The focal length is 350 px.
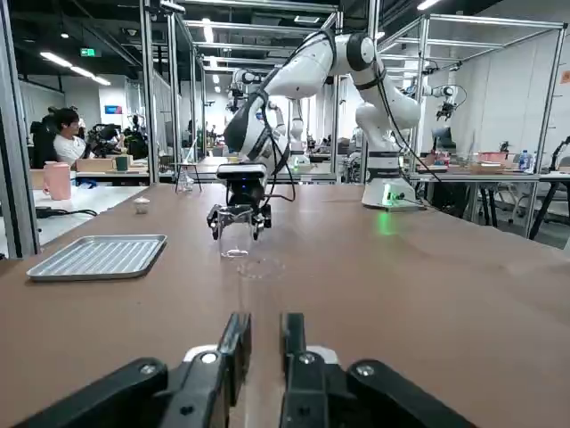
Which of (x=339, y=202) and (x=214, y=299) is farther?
(x=339, y=202)

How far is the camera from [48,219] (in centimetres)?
107.3

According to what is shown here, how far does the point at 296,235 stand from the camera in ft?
2.92

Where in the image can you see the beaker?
(235, 241)

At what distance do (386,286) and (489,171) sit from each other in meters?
2.88

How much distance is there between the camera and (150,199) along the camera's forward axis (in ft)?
4.62

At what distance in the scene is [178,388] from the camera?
0.302 feet

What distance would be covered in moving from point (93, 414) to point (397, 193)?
1.29 meters

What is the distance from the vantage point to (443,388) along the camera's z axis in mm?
346

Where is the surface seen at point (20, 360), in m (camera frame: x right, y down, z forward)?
(-0.292, 0.156, 0.377)

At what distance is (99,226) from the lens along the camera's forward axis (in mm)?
966

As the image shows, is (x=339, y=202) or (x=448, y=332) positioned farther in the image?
(x=339, y=202)

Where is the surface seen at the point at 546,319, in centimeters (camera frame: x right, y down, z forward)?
(36.7, 14.2, 48.4)

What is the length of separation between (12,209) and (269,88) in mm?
610

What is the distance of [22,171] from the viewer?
655mm

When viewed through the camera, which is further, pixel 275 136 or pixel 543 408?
pixel 275 136

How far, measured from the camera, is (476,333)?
447mm

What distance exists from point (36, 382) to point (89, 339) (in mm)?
78
